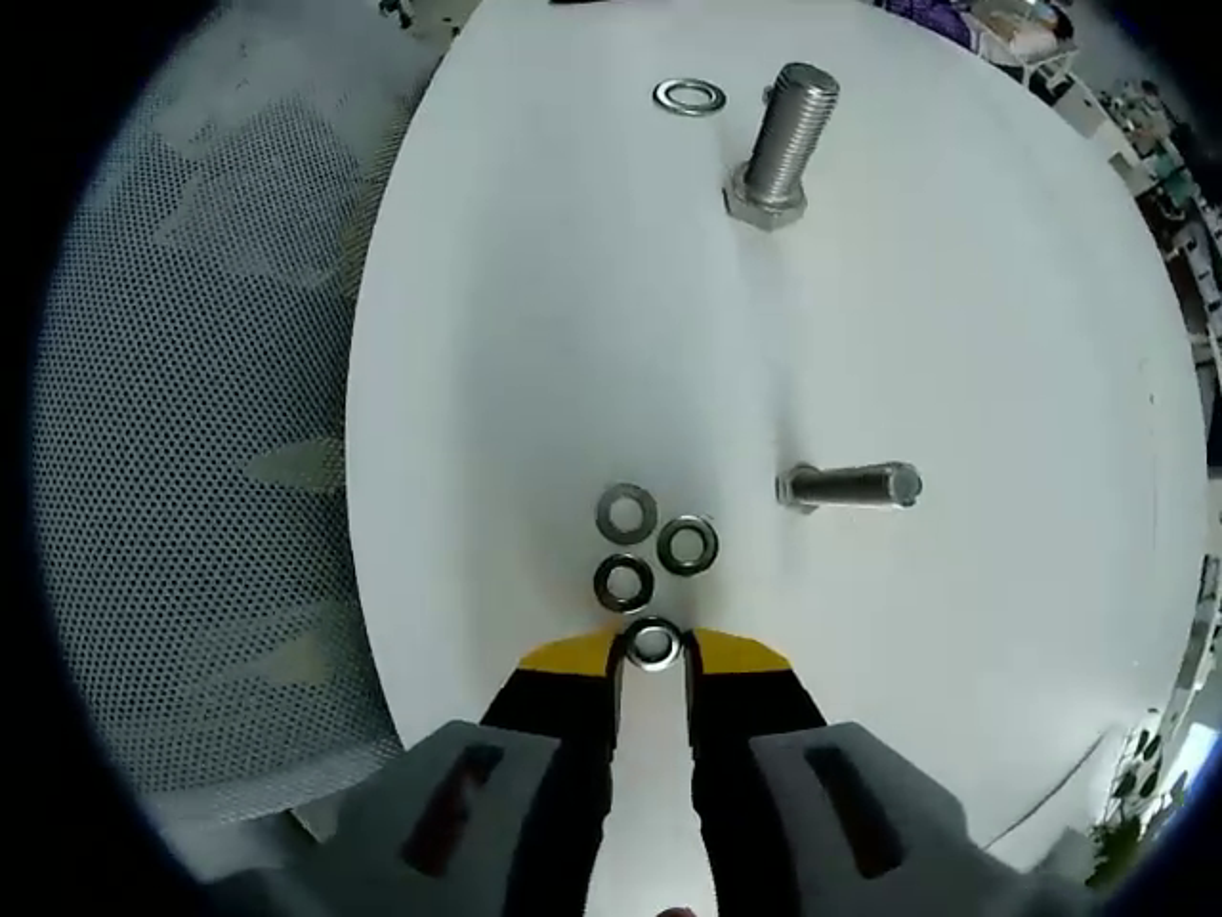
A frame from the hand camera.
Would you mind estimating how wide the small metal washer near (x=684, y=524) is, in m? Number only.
0.019
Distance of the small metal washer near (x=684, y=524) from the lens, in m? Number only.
0.125
